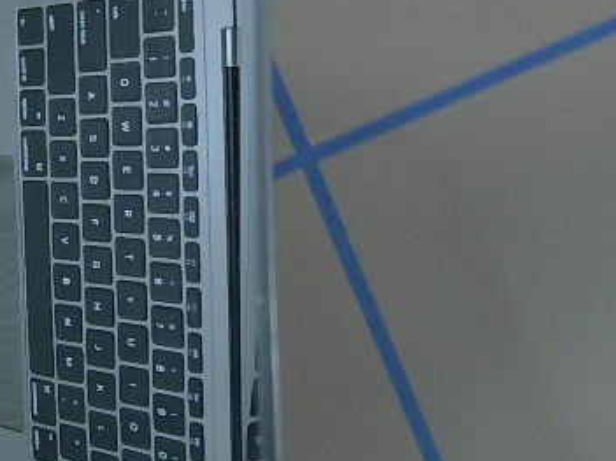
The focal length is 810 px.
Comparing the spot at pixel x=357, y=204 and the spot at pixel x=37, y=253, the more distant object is the spot at pixel x=357, y=204.
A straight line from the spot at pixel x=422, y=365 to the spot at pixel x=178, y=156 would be 26.9 cm long.
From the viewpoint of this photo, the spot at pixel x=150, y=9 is 30.1 cm away.
